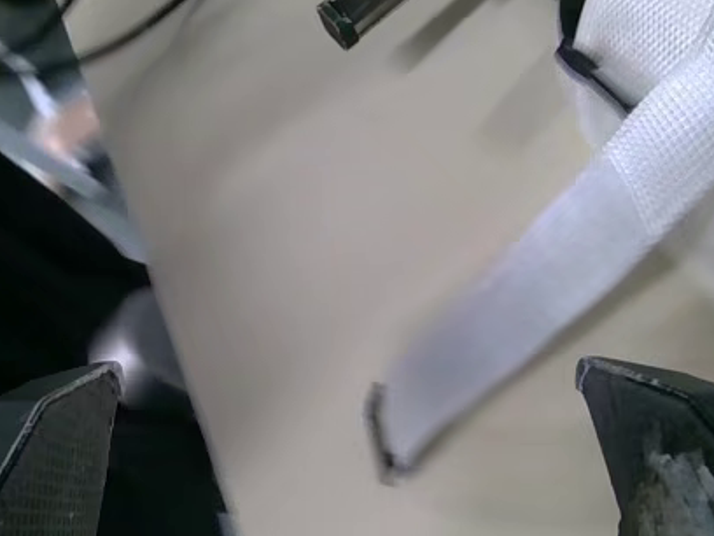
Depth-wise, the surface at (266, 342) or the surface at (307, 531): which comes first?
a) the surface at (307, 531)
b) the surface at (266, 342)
a)

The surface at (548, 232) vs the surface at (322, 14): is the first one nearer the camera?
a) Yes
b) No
a)

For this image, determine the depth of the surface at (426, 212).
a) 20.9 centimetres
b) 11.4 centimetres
a)

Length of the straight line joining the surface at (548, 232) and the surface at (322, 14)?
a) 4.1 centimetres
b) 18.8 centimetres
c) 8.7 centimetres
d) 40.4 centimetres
c)

